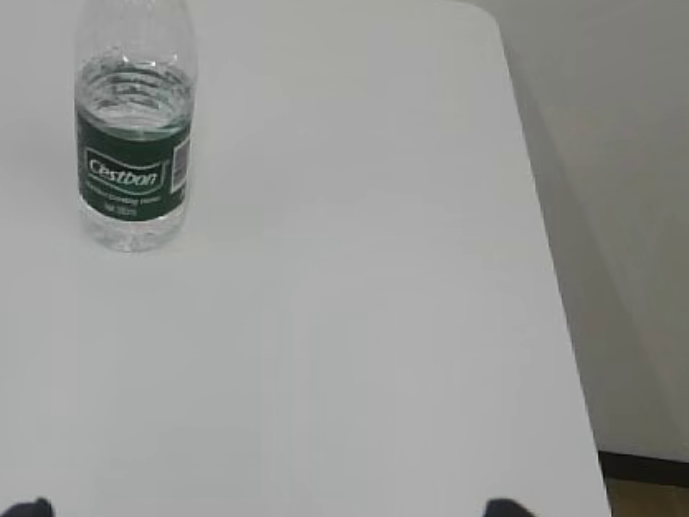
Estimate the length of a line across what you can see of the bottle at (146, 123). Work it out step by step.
Real size ≈ 5.9 cm
Opposite edges: (75, 123), (192, 123)
Size in pixels = 192 − 75 = 117 px
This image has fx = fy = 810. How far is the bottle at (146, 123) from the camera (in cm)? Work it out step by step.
Distance = focal length × real size / size in pixels = 810 × 5.9 / 117 = 40.8 cm
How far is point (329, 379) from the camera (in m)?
0.436
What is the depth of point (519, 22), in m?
0.684
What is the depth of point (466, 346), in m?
0.468
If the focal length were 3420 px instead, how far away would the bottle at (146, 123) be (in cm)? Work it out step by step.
Distance = focal length × real size / size in pixels = 3420 × 5.9 / 117 = 172.5 cm
